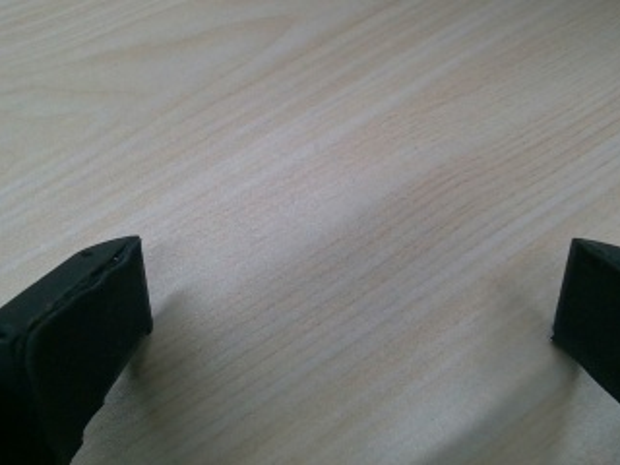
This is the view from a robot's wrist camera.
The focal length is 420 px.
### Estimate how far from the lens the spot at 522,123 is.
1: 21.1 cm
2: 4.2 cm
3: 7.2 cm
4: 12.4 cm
4

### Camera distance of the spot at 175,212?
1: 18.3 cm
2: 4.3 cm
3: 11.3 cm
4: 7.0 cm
3

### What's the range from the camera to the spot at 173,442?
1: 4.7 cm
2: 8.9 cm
2

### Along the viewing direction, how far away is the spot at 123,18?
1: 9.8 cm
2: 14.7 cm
2

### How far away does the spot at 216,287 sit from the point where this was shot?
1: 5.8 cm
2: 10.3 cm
2

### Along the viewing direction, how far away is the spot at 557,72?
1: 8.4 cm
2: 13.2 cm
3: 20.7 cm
2

